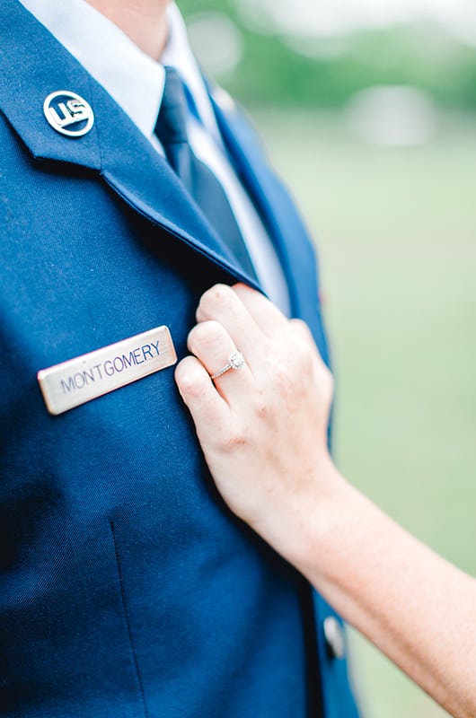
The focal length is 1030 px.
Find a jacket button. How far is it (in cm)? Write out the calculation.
Location: (334, 637)
Edge pixels: (329, 616), (339, 658)
Apparent size = sqrt((339 - 329)^2 + (658 - 616)^2) = 43 px
Actual size ≈ 2.4 cm
Distance = focal length * actual size / apparent size = 1030 * 2.4 / 43 = 57.5 cm
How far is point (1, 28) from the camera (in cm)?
46.7
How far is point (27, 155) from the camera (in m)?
0.456
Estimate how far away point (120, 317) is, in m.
0.465
